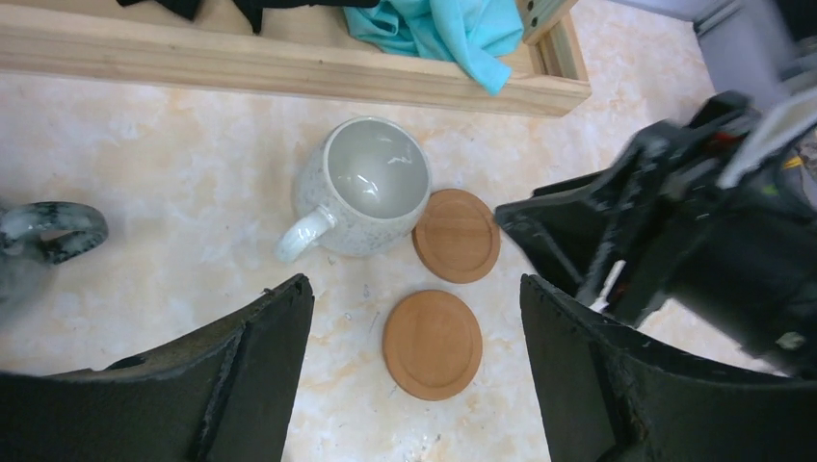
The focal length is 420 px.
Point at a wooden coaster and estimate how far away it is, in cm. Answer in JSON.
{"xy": [433, 336], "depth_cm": 34.9}
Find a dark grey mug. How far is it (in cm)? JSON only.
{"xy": [29, 254], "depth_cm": 22.8}
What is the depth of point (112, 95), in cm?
31.0
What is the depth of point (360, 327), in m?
0.33
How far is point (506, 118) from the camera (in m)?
0.46
